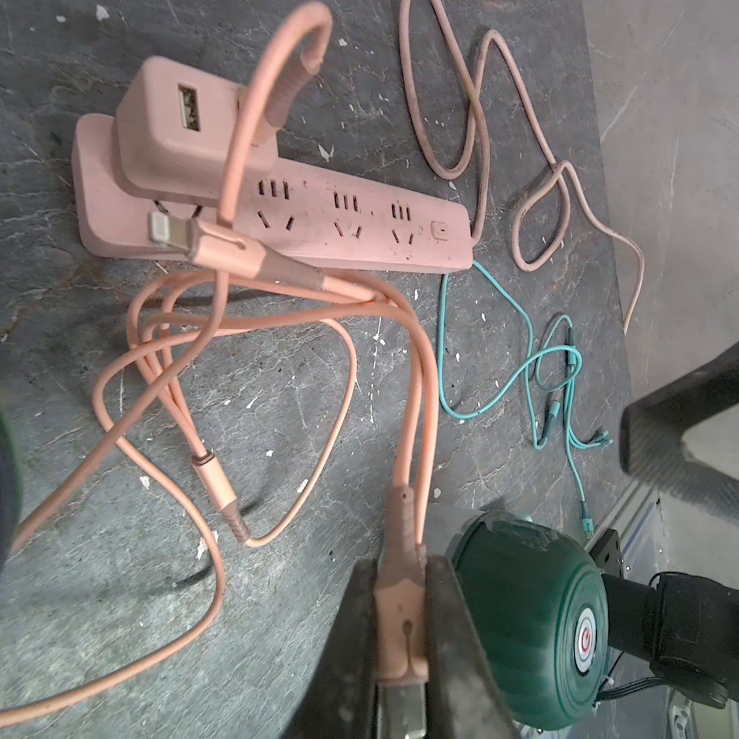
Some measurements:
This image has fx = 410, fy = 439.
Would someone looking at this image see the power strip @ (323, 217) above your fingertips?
yes
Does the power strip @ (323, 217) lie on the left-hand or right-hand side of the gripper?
left
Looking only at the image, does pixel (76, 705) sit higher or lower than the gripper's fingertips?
lower
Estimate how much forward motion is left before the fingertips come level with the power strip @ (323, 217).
0.154 m
